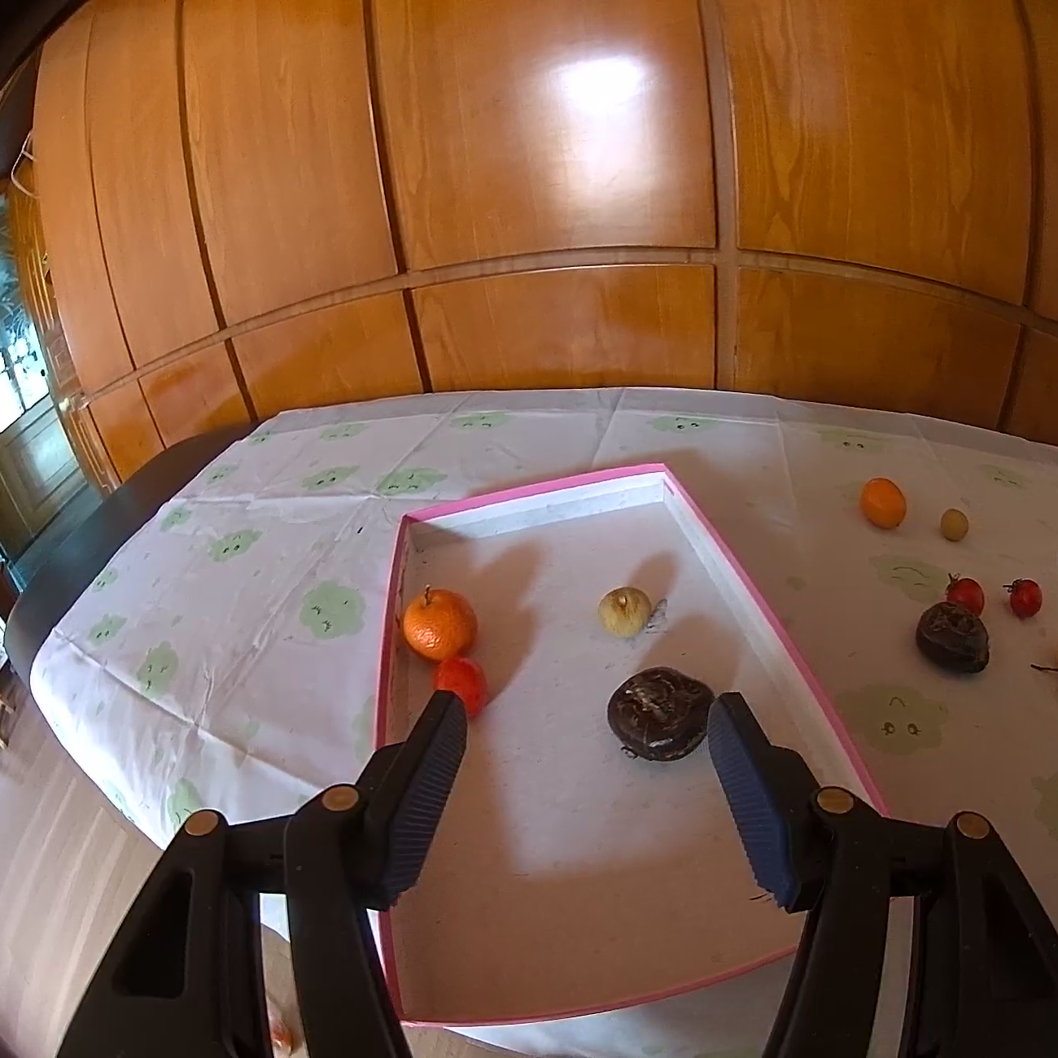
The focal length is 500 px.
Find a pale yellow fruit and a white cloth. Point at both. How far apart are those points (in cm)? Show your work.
Pale yellow fruit: at (624, 611), depth ≈ 25.4 cm
White cloth: at (264, 585), depth ≈ 33.5 cm
Offset in the image plane ≈ 27.2 cm
Depth offset = 33.5 - 25.4 = 8.1 cm
Total distance = sqrt(offset in the image plane^2 + depth offset^2) = sqrt(27.2^2 + 8.1^2) = 28.4 cm
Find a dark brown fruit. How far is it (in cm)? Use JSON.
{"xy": [659, 713], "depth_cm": 20.0}
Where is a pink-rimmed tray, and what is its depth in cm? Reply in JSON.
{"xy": [541, 487], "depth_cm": 34.4}
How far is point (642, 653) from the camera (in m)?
0.258
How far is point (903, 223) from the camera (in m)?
0.355
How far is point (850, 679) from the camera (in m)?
0.236
